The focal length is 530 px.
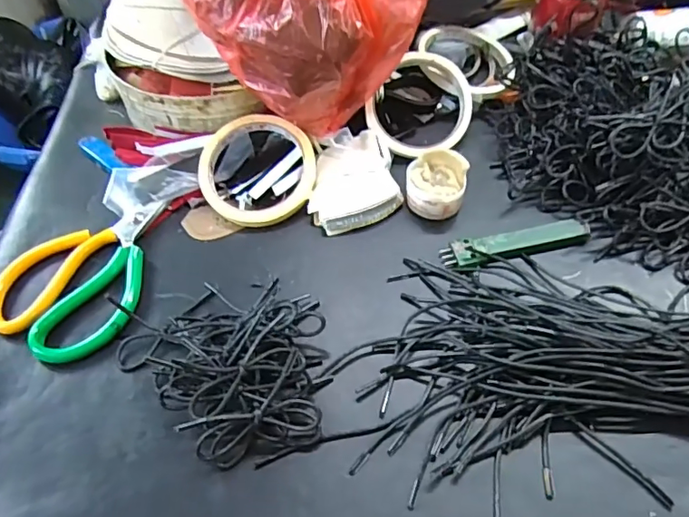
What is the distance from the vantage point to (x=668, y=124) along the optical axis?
382mm

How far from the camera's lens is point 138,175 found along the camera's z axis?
0.433 meters

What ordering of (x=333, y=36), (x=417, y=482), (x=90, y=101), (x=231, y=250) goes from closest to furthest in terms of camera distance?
1. (x=417, y=482)
2. (x=333, y=36)
3. (x=231, y=250)
4. (x=90, y=101)

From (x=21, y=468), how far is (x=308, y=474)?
171 mm

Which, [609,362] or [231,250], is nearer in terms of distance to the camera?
[609,362]

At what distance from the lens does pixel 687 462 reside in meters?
0.302

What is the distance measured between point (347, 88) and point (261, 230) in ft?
0.435

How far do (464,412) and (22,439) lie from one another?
0.272 meters

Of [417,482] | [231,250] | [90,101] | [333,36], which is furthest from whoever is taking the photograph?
[90,101]

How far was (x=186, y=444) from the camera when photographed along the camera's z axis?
0.322 m

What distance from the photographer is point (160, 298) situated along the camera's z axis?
15.09 inches

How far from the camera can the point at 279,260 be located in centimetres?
40.6

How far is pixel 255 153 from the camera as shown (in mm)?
450

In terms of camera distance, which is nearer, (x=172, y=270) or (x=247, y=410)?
(x=247, y=410)

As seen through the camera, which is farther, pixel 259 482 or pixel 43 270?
pixel 43 270

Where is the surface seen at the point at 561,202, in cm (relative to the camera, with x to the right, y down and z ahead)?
(17.0, -4.4, 41.8)

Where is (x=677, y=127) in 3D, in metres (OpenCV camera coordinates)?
(0.237, -0.093, 0.379)

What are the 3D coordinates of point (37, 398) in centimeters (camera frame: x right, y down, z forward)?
(-19.9, 9.1, 34.5)

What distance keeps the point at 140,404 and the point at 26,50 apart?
1.484m

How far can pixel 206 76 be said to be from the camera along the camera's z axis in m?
0.454

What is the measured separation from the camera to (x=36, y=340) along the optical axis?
0.359 metres

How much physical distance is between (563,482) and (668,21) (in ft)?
1.376

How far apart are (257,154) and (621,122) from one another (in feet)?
0.929
